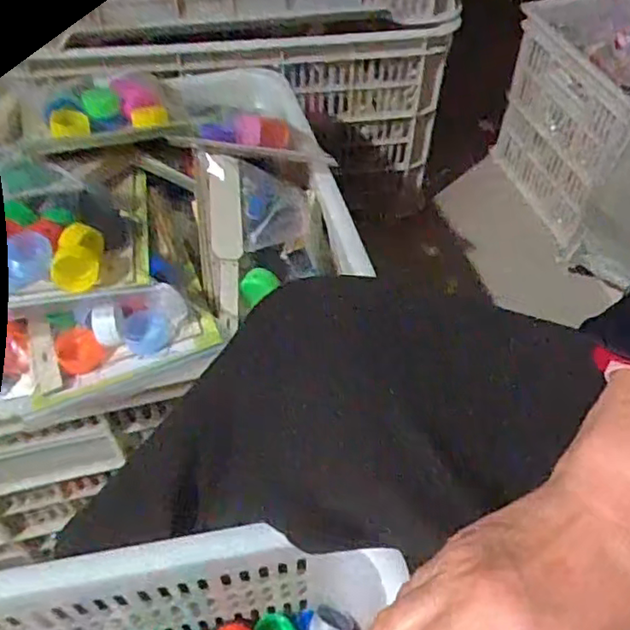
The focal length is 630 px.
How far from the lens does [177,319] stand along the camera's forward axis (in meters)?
0.49

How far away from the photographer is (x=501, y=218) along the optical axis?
109.3 centimetres

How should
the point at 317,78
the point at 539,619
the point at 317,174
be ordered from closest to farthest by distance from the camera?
the point at 539,619 → the point at 317,174 → the point at 317,78

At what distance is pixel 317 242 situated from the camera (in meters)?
0.57

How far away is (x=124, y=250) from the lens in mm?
501

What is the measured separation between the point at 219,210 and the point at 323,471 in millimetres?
255

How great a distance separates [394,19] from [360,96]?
10.5 centimetres

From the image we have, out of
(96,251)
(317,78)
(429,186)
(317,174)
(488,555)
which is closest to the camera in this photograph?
(488,555)

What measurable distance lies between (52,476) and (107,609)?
6.48 inches

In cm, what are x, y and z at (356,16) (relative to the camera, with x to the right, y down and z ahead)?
(5.3, -38.1, 80.4)

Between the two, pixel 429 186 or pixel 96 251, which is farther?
pixel 429 186

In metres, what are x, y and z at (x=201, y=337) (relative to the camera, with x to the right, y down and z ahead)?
(-0.088, 0.018, 0.487)

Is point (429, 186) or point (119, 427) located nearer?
point (119, 427)

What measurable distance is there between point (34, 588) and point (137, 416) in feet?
0.53

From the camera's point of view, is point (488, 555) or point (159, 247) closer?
point (488, 555)

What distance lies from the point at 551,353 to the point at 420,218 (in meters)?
0.73

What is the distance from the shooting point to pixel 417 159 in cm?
97.1

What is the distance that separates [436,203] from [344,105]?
258mm

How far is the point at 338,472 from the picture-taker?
14.42 inches

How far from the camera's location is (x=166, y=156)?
55.6cm

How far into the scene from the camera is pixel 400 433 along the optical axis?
14.07 inches

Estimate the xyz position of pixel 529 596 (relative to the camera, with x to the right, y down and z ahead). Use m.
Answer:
(0.078, 0.102, 0.227)

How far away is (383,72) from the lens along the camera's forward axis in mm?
835
